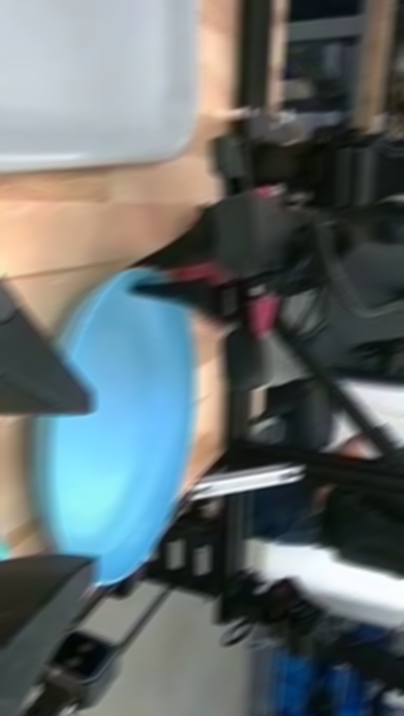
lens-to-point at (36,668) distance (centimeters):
7.4
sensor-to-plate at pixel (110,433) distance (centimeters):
50.4
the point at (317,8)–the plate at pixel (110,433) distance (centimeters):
195.0
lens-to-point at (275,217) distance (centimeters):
41.3
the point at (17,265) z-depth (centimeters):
37.8
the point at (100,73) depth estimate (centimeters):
44.3
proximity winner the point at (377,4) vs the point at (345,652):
point at (345,652)
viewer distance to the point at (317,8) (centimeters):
202.7
